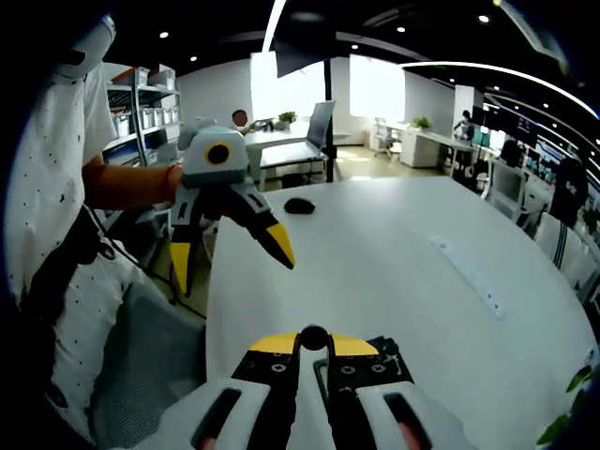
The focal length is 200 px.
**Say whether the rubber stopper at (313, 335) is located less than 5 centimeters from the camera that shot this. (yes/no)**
no

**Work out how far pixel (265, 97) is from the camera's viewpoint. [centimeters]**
326.0 centimeters

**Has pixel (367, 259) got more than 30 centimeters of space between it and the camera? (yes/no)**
yes

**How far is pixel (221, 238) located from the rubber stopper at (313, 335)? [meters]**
0.485 meters

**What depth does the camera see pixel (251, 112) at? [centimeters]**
340.0 centimeters

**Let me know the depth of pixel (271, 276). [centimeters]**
41.4 centimeters

